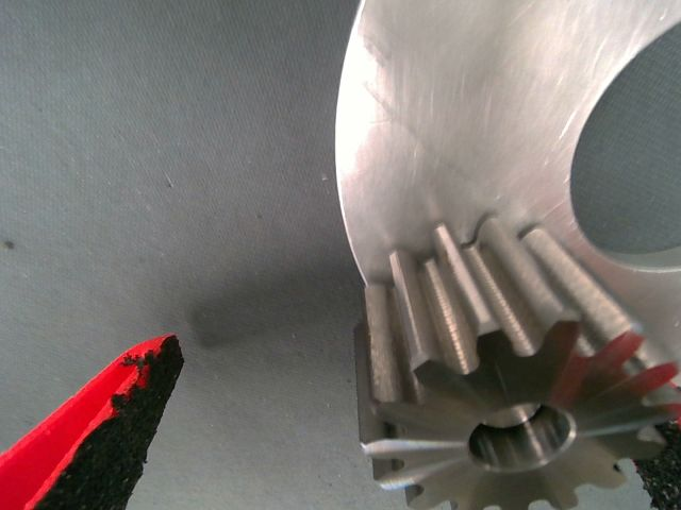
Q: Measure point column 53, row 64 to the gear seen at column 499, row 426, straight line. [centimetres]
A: 9.9 centimetres
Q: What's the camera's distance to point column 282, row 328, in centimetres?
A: 10.0 centimetres
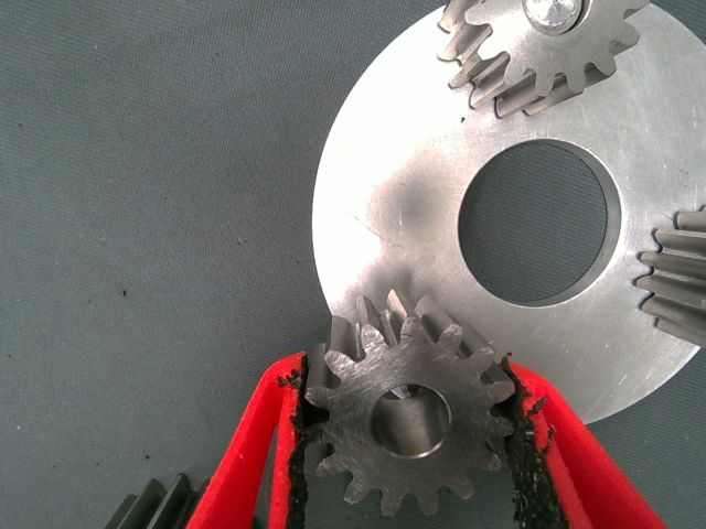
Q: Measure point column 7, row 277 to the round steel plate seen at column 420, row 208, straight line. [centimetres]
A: 13.1 centimetres
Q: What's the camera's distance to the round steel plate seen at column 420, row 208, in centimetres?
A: 12.8 centimetres
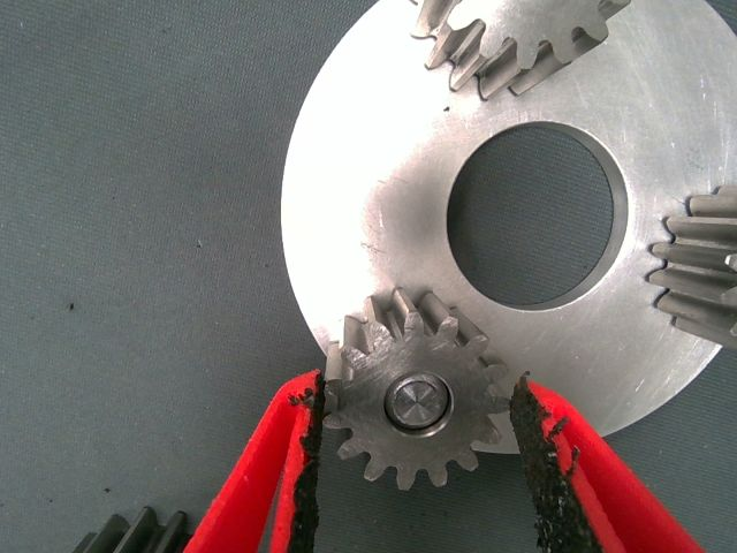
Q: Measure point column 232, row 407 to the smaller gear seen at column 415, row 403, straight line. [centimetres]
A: 6.7 centimetres
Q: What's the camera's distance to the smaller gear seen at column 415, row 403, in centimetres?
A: 9.4 centimetres
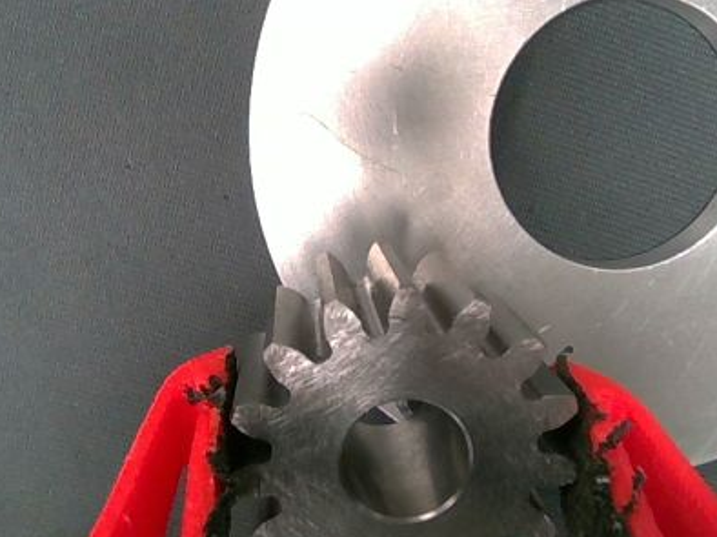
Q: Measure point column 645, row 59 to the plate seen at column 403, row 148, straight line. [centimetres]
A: 5.1 centimetres
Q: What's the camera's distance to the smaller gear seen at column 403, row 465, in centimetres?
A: 9.2 centimetres
